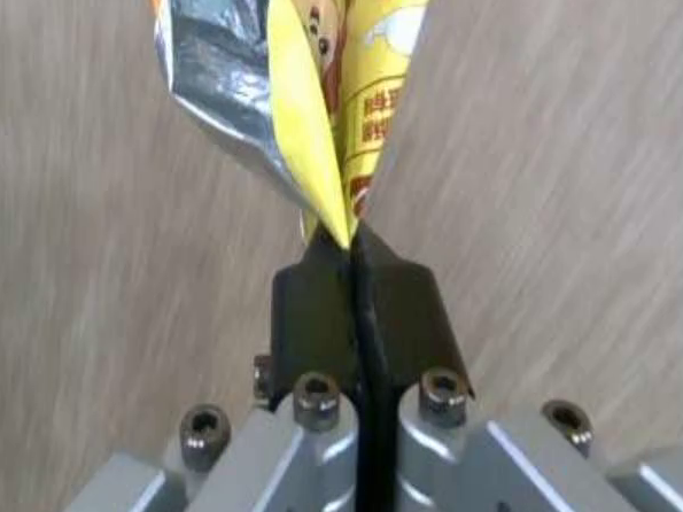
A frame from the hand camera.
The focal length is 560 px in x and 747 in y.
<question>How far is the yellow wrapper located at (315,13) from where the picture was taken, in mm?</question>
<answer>It's about 129 mm away.</answer>
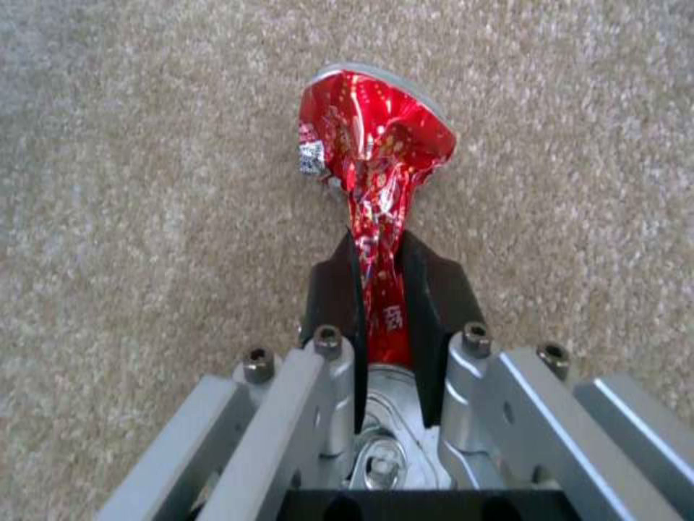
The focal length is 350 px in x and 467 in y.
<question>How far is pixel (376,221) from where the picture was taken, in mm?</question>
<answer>It's about 122 mm away.</answer>
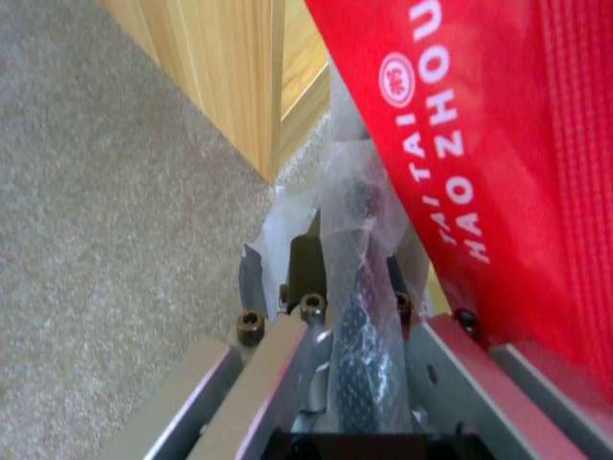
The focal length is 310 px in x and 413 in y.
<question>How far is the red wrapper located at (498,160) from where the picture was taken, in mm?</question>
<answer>It's about 78 mm away.</answer>
